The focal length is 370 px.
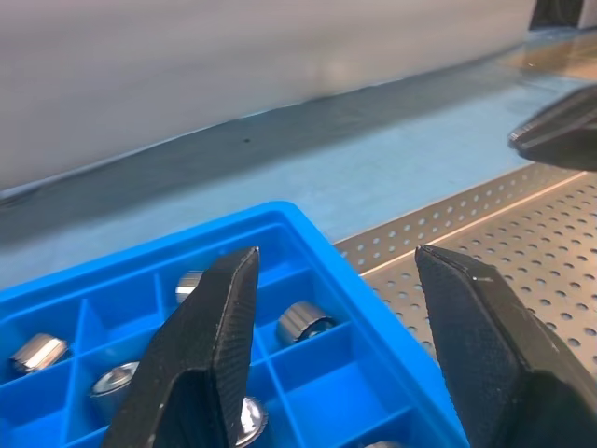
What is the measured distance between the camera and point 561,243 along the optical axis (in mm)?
298

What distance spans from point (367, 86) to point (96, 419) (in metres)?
0.704

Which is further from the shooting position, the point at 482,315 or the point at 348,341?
the point at 348,341

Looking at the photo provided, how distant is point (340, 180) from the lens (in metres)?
0.432

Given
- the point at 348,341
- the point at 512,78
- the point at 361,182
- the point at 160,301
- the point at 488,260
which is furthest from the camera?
the point at 512,78

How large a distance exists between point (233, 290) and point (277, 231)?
21.6cm

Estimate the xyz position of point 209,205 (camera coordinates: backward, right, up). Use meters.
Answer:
(-0.437, -0.106, 0.023)

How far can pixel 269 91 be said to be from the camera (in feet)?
2.170

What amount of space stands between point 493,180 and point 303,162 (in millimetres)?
234

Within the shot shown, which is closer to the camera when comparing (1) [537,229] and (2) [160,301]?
(2) [160,301]

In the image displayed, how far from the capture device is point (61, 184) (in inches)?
22.23

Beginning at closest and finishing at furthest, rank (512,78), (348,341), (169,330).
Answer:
(169,330) < (348,341) < (512,78)

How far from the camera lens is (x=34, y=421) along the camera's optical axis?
0.208 meters

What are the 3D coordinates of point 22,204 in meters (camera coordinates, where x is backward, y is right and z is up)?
(-0.534, -0.408, 0.030)

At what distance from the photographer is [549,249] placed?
29.3cm

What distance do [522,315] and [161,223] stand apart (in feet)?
1.327

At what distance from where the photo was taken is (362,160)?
1.543 feet

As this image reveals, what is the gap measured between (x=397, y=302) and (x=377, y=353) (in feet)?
0.293

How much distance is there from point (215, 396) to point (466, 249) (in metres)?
0.292

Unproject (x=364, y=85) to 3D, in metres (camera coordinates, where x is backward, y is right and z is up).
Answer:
(-0.727, 0.130, 0.279)

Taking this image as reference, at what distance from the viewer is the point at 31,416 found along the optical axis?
0.208m

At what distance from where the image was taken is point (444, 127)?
1.703 feet

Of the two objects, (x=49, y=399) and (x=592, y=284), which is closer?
(x=49, y=399)
